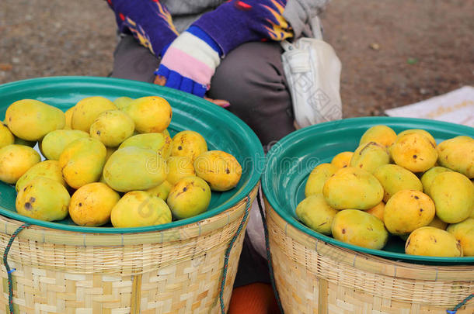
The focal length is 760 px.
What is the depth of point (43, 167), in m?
1.336
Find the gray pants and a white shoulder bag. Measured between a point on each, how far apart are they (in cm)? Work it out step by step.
Gray pants: pixel (229, 83), depth ≈ 170.8 cm
White shoulder bag: pixel (312, 78), depth ≈ 173.5 cm
Offset in the image plane ≈ 19.0 cm
Depth offset = 173.5 − 170.8 = 2.7 cm
Distance = √(offset in the image plane² + depth offset²) = √(19.0² + 2.7²) = 19.2 cm
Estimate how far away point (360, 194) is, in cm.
131.6
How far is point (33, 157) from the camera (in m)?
1.373
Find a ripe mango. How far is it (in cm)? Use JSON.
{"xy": [134, 169], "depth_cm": 127.1}
